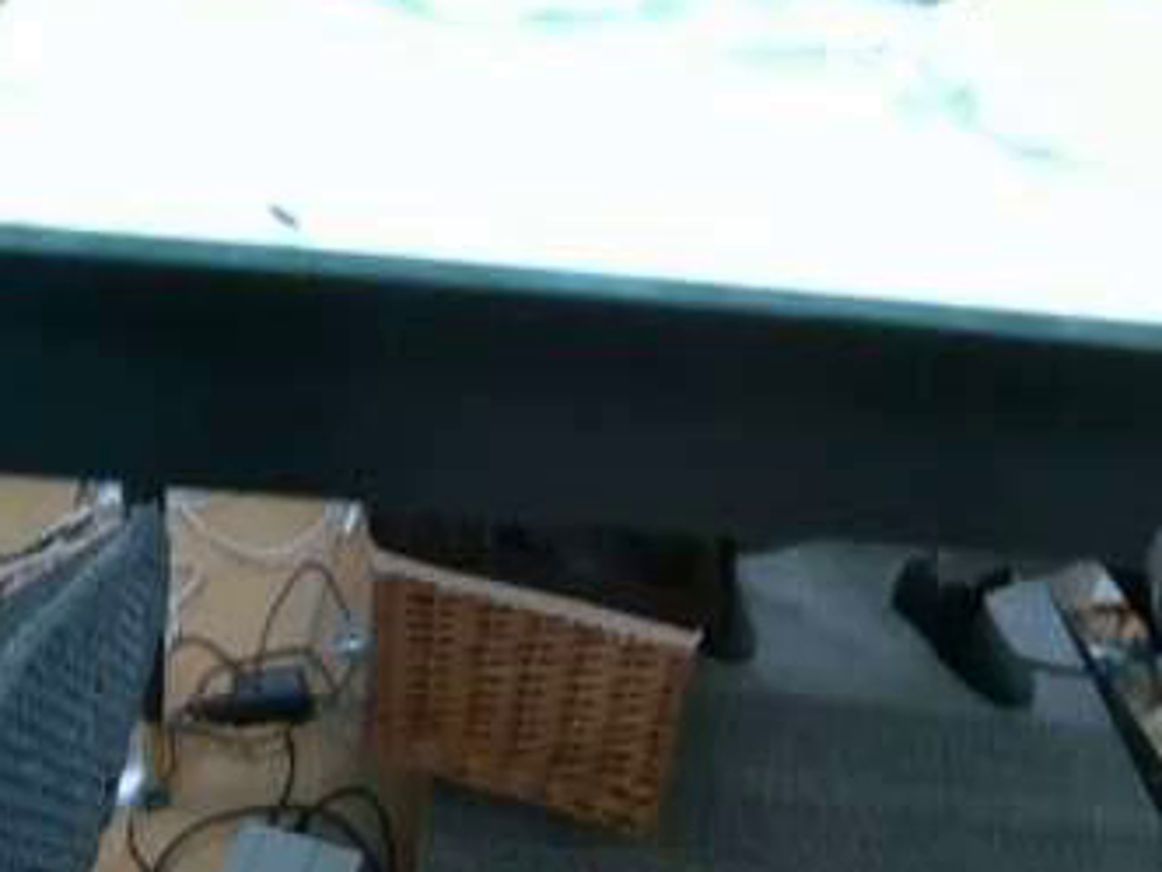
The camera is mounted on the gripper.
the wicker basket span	28.3 cm
